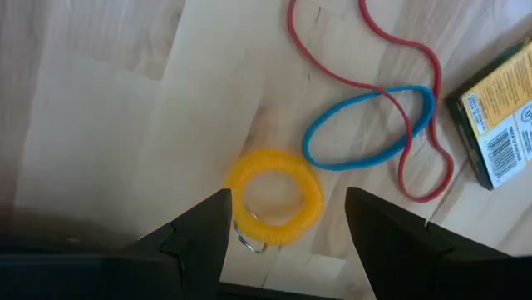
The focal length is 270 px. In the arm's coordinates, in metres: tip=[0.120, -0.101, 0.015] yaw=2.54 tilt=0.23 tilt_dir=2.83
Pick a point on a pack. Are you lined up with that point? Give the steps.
Pack: at (499, 112)
Spot straight below the gripper: (275, 174)
Gap right in the picture: about 0.118 m
Gap up in the picture: about 0.030 m
Picture right, in the arm's axes = (cos(yaw), sin(yaw)) = (cos(2.54), sin(2.54)) = (-0.824, 0.566)
Picture up, in the arm's axes = (-sin(yaw), cos(yaw)) = (-0.566, -0.824)
Move = gap right * picture right + gap up * picture up = 0.118 * (-0.824, 0.566) + 0.030 * (-0.566, -0.824) = (-0.114, 0.042) m
Target = tip + move = (0.120, -0.101) + (-0.114, 0.042) = (0.006, -0.059) m
Distance to move = sqrt((-0.114)^2 + 0.042^2) = 0.121 m
Lined up (within 0.02 m)? 0.121 >= 0.02, so no
